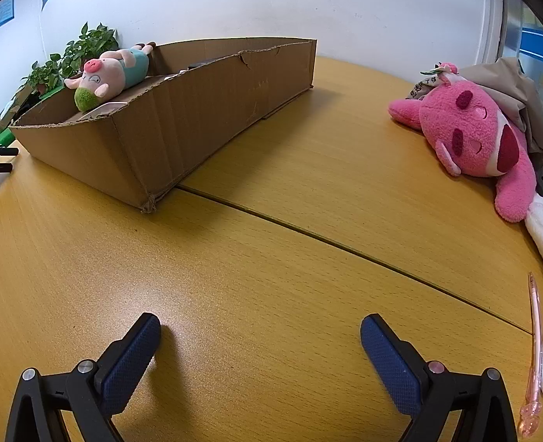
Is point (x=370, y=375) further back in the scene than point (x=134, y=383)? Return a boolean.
true
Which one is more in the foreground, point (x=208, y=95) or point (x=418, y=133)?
point (x=208, y=95)
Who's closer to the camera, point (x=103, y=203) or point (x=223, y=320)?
point (x=223, y=320)
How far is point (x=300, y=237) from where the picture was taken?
0.14 meters
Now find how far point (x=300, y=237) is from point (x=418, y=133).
0.26 meters
